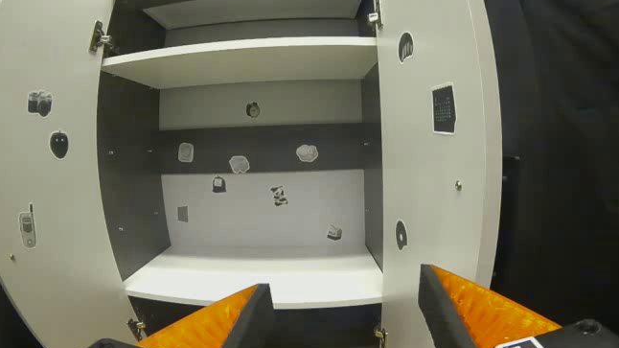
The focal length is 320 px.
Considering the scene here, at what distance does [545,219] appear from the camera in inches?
35.12

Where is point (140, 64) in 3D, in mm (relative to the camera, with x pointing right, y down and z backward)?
(-297, -205, -441)

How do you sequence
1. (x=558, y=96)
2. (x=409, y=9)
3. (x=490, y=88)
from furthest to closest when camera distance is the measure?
1. (x=558, y=96)
2. (x=409, y=9)
3. (x=490, y=88)

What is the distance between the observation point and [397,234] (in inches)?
15.35

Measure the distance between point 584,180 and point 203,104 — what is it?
1226 mm

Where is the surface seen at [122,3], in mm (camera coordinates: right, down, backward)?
(-372, -356, -421)

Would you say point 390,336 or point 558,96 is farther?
point 558,96

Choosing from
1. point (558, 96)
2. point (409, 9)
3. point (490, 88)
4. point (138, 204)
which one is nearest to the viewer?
point (490, 88)

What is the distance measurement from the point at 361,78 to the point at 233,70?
29.3 centimetres

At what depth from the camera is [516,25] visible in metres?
0.83

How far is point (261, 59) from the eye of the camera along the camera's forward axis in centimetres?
48.8

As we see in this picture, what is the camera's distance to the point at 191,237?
0.74 metres

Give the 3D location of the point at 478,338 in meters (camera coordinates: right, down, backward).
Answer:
(0.055, 0.065, -0.078)

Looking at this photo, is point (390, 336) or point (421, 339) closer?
point (421, 339)

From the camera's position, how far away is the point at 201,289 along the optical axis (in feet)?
1.69

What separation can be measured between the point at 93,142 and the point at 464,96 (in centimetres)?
51.2

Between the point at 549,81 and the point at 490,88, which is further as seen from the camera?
the point at 549,81

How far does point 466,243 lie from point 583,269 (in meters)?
1.07

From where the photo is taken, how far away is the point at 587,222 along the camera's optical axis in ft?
2.40

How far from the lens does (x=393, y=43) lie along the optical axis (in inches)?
13.63

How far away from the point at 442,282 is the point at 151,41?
2.455ft

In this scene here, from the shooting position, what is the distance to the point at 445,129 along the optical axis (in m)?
0.23
